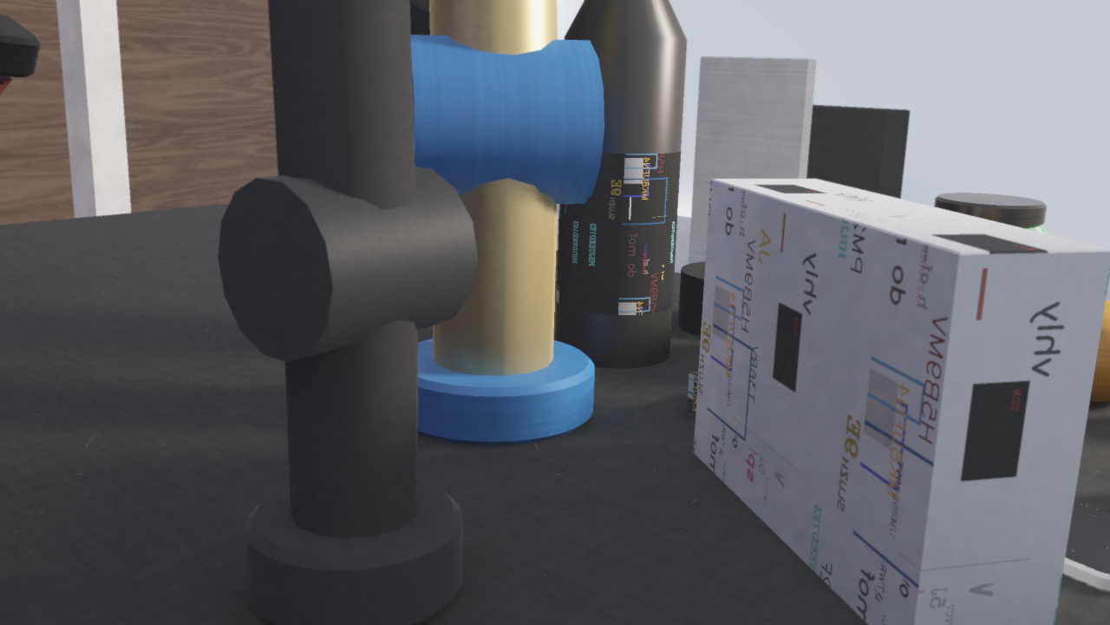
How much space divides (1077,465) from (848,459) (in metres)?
0.08

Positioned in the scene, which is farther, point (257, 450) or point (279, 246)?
point (257, 450)

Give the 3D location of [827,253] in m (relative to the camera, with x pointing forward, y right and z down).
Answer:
(0.433, 0.115, -0.025)

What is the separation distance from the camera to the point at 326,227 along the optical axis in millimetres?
352

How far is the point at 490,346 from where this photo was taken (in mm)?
603

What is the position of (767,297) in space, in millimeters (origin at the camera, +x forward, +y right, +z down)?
(490, 101, -7)

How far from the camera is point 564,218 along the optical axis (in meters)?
0.75

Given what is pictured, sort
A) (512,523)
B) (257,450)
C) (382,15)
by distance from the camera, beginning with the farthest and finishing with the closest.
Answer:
1. (257,450)
2. (512,523)
3. (382,15)

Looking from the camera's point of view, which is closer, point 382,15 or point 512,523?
point 382,15

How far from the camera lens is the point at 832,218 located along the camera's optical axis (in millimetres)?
428

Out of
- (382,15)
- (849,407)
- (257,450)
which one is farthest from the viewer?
(257,450)

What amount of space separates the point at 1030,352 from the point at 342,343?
0.25 meters

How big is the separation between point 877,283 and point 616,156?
0.34 m

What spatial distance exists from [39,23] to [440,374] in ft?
8.97

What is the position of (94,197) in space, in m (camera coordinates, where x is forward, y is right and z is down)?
(1.677, -0.749, -0.187)

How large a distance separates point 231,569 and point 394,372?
12.9cm

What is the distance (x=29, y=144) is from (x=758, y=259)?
285.3cm

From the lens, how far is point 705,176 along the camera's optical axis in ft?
9.36

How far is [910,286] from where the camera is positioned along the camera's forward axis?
37.6cm

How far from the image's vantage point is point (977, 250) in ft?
1.16

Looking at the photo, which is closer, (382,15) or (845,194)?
(382,15)

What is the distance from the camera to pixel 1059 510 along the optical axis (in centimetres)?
38.5

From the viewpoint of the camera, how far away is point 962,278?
1.148 feet
